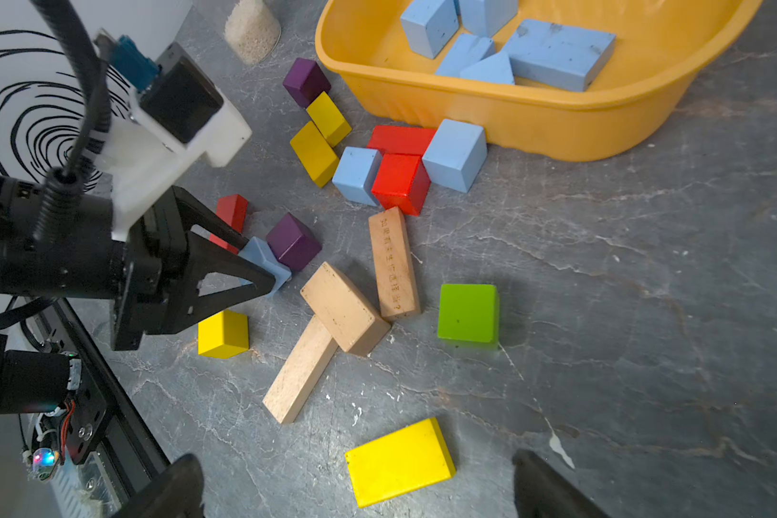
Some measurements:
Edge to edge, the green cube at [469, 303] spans 31 mm.
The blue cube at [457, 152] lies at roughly 207 mm from the camera.
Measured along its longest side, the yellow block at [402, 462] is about 62 mm.
